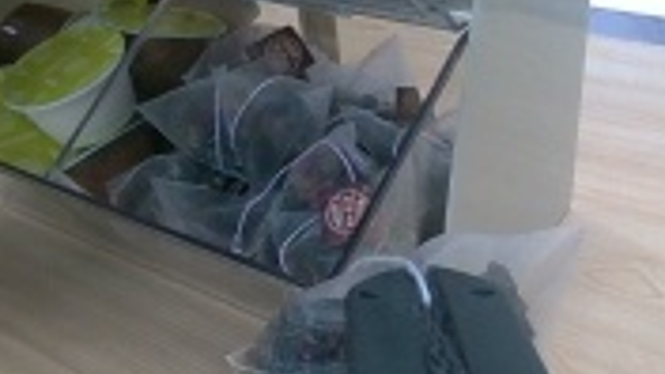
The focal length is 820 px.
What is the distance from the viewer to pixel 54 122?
319 mm

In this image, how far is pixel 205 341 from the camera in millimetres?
330

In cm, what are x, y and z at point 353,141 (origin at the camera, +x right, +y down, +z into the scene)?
(0.7, -1.4, 27.8)

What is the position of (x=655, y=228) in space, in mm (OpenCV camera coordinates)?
(142, 19, 358)

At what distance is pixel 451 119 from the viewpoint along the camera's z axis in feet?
0.849

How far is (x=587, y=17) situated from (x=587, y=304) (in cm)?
11.2

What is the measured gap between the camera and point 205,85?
328mm

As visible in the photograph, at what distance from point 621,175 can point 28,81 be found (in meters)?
0.267

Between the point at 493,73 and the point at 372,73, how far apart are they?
66 millimetres

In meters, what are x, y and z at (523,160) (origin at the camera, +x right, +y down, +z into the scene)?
(0.072, -0.009, 0.313)

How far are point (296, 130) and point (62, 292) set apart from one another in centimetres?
14.6

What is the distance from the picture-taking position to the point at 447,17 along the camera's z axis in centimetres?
24.6

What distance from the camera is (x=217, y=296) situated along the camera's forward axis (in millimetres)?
353

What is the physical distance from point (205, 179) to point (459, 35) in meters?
0.122

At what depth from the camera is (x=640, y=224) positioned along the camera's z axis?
361mm

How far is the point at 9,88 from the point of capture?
0.334m

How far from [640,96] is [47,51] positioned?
0.998 feet

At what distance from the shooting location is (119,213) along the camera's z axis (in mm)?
277
